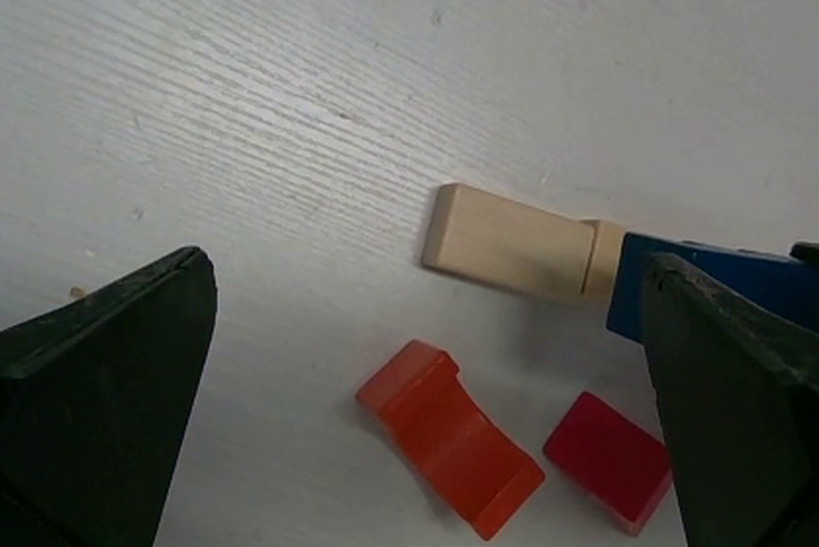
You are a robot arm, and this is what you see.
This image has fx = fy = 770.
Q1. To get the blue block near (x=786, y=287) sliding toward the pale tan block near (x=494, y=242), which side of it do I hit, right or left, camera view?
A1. Right

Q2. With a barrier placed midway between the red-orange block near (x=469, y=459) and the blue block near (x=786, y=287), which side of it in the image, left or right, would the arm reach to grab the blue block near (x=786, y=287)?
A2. Right

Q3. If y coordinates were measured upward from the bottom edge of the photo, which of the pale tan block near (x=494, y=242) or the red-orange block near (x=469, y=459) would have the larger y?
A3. The pale tan block

